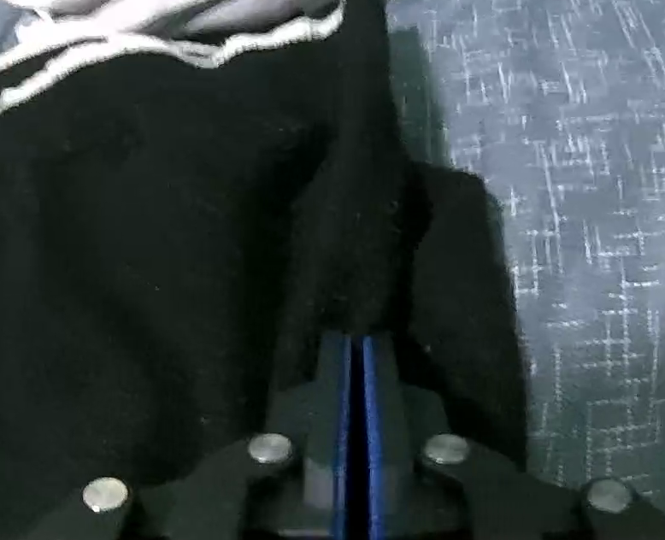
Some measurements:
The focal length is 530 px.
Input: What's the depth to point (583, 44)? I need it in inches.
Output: 6.4 in
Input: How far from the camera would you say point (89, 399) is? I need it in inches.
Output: 5.4 in
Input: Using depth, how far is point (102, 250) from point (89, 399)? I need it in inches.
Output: 1.9 in
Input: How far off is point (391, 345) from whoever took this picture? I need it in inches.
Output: 4.7 in
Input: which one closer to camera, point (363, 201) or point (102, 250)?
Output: point (363, 201)
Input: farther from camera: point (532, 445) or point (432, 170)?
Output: point (432, 170)
